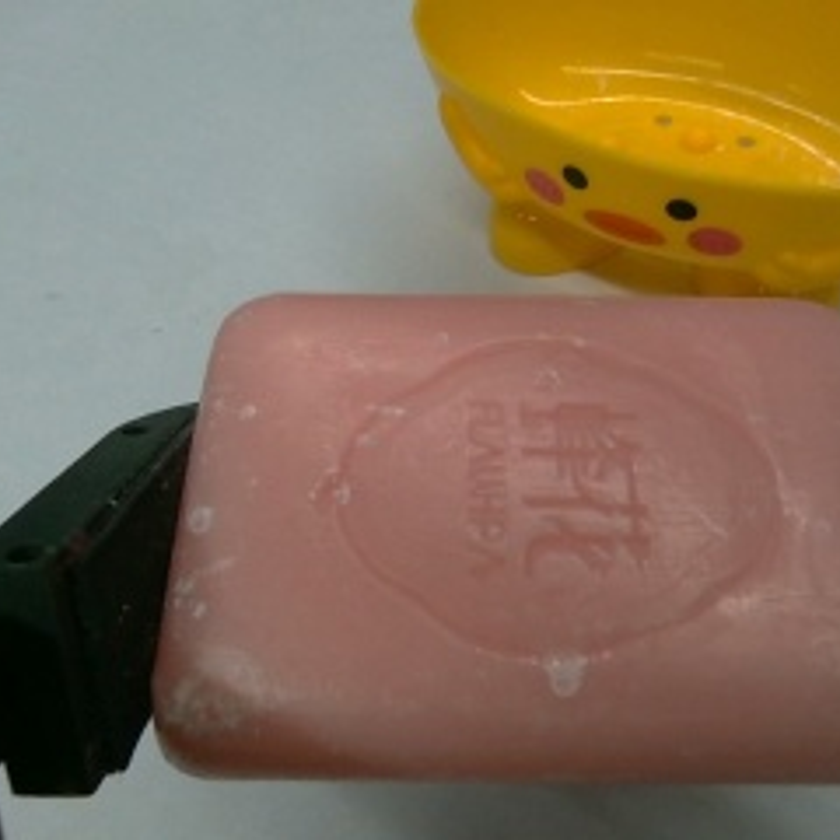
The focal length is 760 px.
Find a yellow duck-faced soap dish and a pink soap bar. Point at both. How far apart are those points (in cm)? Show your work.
Yellow duck-faced soap dish: at (715, 148), depth ≈ 17.8 cm
Pink soap bar: at (547, 554), depth ≈ 7.1 cm
Offset across the image ≈ 9.2 cm
Depth offset = 17.8 - 7.1 = 10.7 cm
Distance = √(offset across the image² + depth offset²) = √(9.2² + 10.7²) = 14.1 cm
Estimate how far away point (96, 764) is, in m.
0.069
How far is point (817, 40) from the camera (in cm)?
16.9
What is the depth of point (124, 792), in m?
0.144
